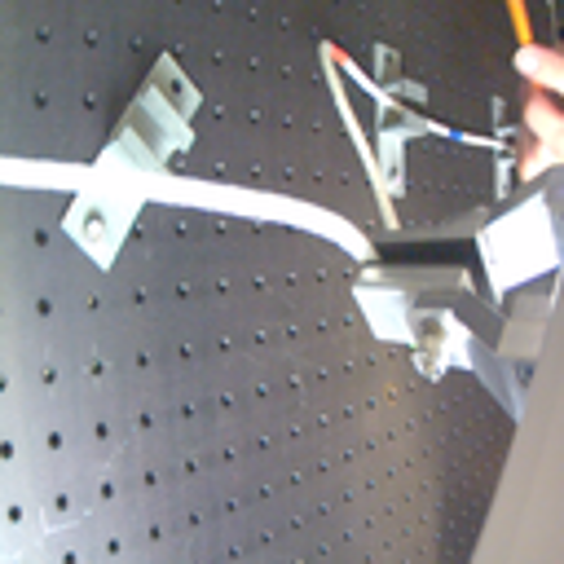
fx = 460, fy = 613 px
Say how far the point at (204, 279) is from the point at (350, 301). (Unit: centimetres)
It's about 11.4 centimeters.
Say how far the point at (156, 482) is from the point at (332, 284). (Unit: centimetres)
It's about 14.9 centimeters.
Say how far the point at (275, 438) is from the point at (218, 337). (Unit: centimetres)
It's about 6.5 centimeters.
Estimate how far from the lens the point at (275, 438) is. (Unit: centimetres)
Depth: 28.3 centimeters.
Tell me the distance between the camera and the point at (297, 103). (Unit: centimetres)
The depth is 28.8 centimeters.
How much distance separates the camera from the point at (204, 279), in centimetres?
25.2 centimeters or so.
